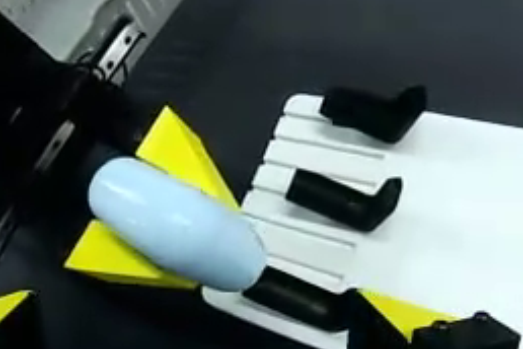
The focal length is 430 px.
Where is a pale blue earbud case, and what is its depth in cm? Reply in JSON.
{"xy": [177, 226], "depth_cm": 10.7}
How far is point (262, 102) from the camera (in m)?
0.322
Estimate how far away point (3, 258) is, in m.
0.349
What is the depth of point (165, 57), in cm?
40.7
